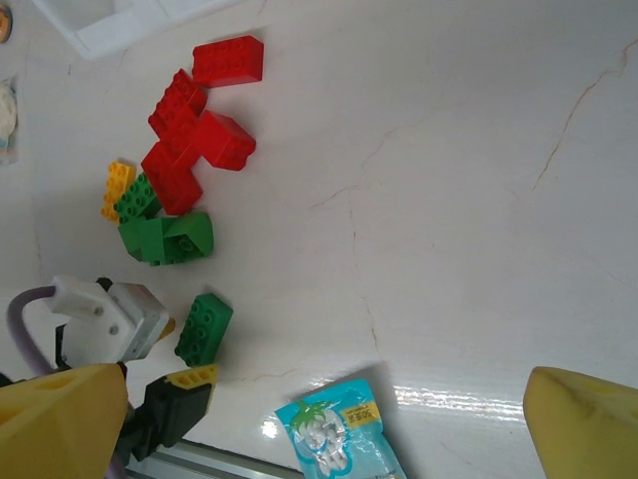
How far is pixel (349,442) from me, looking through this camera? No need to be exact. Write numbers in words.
twenty-nine centimetres

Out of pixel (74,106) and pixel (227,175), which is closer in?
pixel (227,175)

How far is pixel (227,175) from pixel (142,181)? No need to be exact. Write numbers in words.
nine centimetres

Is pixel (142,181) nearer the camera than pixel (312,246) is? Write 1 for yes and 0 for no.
0

